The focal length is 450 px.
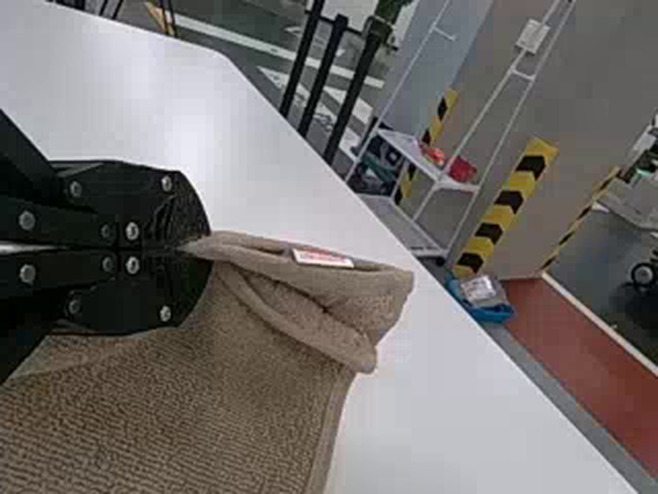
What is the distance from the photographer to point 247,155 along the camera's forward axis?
562 mm

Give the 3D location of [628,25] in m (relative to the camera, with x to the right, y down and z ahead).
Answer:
(1.198, -0.887, 1.688)

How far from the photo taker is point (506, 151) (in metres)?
2.11

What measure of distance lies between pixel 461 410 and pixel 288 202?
28.0 cm

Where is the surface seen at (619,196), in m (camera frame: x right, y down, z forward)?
(3.812, -0.661, 5.558)

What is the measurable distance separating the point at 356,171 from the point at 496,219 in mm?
1071

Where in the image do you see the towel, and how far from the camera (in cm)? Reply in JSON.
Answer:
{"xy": [173, 402], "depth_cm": 23.1}

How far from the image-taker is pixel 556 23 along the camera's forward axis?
188.1cm

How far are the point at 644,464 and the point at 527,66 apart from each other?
1760 mm

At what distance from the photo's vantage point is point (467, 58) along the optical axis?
90.19 inches

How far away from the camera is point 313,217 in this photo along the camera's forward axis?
48.7cm

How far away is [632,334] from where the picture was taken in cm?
263.7

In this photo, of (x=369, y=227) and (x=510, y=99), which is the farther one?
(x=510, y=99)

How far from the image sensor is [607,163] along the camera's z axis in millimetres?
2276

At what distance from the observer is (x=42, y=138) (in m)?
0.42

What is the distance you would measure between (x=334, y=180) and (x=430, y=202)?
195.1 centimetres

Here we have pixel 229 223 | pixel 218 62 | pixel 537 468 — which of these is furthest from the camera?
pixel 218 62

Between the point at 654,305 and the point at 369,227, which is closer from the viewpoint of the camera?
the point at 369,227
